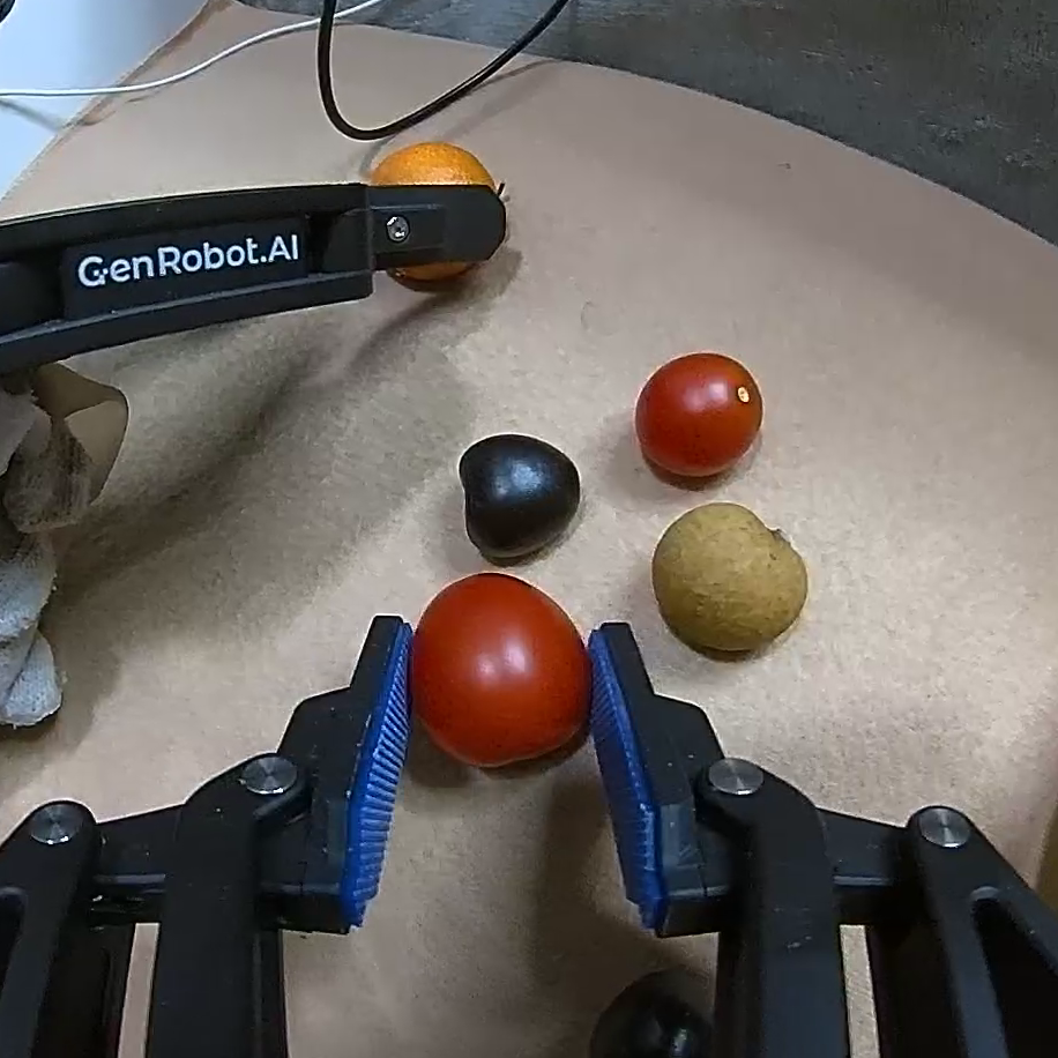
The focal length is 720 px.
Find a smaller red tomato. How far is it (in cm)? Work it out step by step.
Location: (697, 415)
Edge pixels: (698, 352), (698, 486)
Span in the image = 486 - 352 = 134 px
Physical span ~ 2.6 cm
Distance from the camera = focal length * physical span / span in the image = 720 * 2.6 / 134 = 14.0 cm
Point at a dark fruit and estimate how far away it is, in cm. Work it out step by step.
Location: (519, 493)
Edge pixels: (512, 433), (531, 559)
Span in the image = sqrt((531 - 512)**2 + (559 - 433)**2) = 127 px
Physical span ~ 2.4 cm
Distance from the camera = focal length * physical span / span in the image = 720 * 2.4 / 127 = 13.6 cm
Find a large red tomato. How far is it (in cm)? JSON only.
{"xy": [499, 669], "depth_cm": 10.6}
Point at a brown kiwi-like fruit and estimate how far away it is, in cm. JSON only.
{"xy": [728, 578], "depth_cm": 10.9}
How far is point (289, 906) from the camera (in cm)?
6.2
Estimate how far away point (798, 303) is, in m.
0.156
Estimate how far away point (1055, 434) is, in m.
0.125
